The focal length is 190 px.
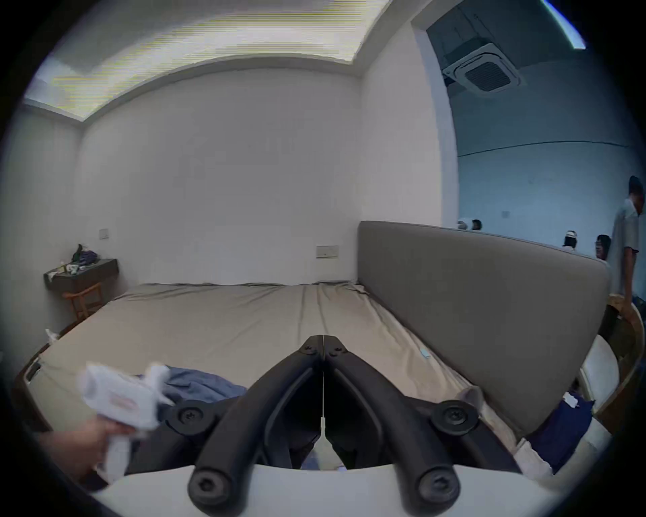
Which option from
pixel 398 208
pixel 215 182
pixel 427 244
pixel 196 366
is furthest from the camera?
pixel 215 182

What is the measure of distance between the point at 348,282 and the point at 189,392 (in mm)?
1317

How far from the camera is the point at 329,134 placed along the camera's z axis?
1308mm

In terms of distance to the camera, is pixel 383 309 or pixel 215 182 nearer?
pixel 383 309

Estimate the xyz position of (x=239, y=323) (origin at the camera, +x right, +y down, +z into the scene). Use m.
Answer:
(-0.429, 0.330, 0.887)

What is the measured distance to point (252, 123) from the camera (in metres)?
1.169

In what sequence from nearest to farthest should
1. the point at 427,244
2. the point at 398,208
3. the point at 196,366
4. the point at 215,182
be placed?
the point at 196,366, the point at 427,244, the point at 398,208, the point at 215,182

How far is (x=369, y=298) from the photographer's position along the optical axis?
1260 millimetres

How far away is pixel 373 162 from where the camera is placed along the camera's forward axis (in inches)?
49.54

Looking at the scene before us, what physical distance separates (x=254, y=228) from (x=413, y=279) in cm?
112.6

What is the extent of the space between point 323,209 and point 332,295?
64.7 cm

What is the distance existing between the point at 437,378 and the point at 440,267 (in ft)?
1.343

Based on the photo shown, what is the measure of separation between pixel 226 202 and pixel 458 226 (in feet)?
4.851

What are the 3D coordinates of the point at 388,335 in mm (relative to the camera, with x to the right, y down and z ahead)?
(310, 358, 820)

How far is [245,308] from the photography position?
1.053 metres

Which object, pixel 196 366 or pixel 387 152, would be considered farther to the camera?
pixel 387 152

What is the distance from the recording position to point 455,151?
66.0 cm

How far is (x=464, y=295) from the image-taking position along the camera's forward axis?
1.710ft

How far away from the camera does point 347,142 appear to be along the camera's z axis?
53.20 inches

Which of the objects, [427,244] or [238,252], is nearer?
[427,244]

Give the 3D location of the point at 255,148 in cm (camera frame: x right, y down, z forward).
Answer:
(-50.3, -82.9, 122.4)

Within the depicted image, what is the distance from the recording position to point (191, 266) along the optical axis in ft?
4.318

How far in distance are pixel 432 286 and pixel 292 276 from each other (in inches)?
41.85
